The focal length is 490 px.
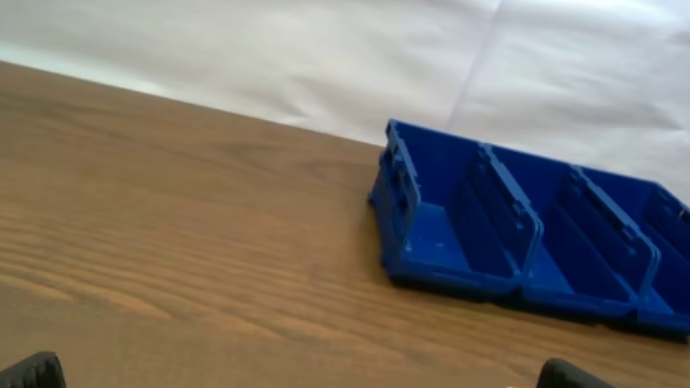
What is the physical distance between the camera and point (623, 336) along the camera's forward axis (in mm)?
436

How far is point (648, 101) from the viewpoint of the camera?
0.654 meters

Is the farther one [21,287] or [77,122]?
[77,122]

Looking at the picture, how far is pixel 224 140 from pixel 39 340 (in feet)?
1.047

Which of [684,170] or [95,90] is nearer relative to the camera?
[95,90]

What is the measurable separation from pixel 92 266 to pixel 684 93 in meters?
0.703

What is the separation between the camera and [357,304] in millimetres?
369

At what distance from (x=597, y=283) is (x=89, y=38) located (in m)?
0.610

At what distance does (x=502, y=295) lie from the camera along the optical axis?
0.405 meters

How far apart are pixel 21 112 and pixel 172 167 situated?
174 mm

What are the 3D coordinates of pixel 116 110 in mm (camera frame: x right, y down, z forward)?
(-258, -95, 527)

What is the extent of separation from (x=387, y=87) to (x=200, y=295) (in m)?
0.387

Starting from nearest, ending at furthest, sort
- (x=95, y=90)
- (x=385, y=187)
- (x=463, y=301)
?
(x=463, y=301) → (x=385, y=187) → (x=95, y=90)

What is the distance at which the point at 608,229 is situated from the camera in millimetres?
449

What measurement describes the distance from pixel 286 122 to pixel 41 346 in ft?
1.416

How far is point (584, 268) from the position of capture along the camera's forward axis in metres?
0.463

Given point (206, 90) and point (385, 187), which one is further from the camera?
point (206, 90)

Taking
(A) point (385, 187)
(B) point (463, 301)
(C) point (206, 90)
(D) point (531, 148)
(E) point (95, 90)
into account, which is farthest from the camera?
(D) point (531, 148)

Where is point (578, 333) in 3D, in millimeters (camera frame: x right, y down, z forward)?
(191, 115, 422)

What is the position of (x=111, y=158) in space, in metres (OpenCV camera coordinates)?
(-0.221, -0.034, 0.442)

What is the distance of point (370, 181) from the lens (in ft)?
1.820

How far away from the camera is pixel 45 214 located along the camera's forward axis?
35.0cm

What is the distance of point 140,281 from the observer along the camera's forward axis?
1.049ft
